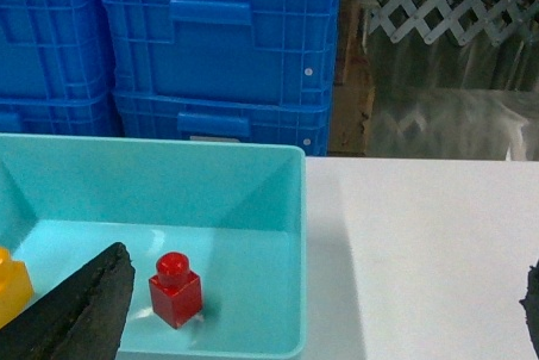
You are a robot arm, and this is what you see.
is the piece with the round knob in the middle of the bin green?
no, the knobbed piece in the bin is red.
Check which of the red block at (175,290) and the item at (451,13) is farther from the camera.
item at (451,13)
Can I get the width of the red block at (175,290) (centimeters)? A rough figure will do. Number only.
4
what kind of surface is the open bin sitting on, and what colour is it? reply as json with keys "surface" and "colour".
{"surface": "flat tabletop", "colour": "white"}
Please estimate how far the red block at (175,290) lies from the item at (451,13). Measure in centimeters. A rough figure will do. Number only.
138
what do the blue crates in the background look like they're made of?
they look like they're made of plastic.
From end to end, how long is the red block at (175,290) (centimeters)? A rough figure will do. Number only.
6
